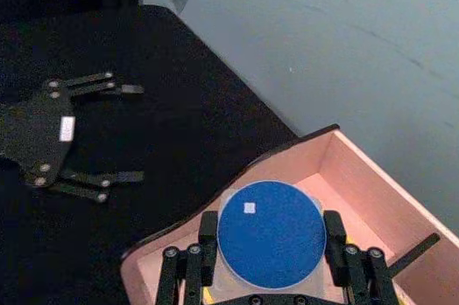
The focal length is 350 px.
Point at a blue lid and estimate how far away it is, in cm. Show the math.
Pixel: (271, 226)
Endpoints: (225, 204), (316, 265)
Size in pixels = √((316 - 225)² + (265 - 204)²) = 110 px
Actual size ≈ 4.7 cm
Distance from the camera = focal length × actual size / size in pixels = 350 × 4.7 / 110 = 15.0 cm
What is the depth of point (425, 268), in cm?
24.7
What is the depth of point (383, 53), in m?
0.336
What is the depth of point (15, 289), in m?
0.289
